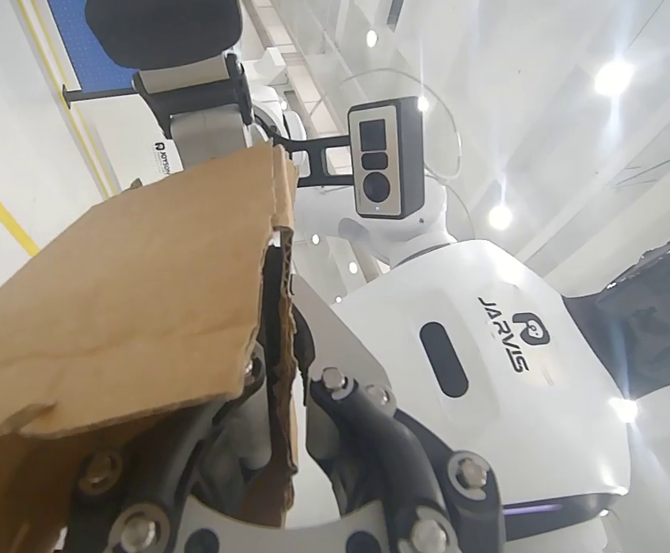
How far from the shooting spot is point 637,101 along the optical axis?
3.486 m

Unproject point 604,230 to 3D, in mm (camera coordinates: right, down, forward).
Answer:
(2648, -448, 3987)

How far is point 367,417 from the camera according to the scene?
78 mm

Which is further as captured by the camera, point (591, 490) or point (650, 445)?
point (650, 445)

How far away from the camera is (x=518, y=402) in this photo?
315 mm

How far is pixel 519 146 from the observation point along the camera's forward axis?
4.553 m

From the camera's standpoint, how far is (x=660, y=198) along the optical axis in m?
3.577

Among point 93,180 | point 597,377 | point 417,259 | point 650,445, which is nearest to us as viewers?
point 597,377

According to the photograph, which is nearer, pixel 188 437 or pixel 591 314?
pixel 188 437

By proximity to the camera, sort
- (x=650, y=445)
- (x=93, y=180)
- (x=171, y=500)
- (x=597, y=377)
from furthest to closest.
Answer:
(x=650, y=445)
(x=93, y=180)
(x=597, y=377)
(x=171, y=500)

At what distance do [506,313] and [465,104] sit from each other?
524.2 centimetres

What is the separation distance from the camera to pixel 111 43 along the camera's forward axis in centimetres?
13.9

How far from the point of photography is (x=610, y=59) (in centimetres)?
350.4

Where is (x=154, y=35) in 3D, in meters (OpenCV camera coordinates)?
(-0.071, -0.096, 0.140)

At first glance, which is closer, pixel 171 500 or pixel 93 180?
pixel 171 500

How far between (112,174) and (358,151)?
12.526 feet

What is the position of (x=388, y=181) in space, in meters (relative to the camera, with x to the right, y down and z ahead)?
(0.031, -0.055, 0.229)

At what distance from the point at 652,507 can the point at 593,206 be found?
278.0cm

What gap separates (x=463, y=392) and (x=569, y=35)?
459.9 cm

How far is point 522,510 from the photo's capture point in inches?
12.60

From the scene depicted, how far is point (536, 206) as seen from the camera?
4.626 m

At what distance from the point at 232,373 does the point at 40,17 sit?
3.248m

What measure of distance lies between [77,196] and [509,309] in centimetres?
306.1
